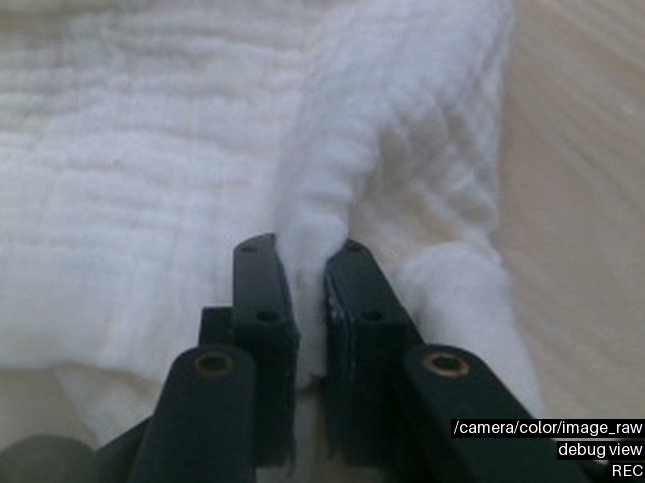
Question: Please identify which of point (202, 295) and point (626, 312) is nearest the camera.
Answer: point (202, 295)

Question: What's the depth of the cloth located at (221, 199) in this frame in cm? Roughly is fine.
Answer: 11

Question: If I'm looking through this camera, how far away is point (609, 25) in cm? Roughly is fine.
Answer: 15

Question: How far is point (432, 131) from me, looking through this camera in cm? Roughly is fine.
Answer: 10

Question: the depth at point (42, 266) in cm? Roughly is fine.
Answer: 9

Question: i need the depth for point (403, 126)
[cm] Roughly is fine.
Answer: 10

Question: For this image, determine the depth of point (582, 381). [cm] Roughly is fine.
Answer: 11

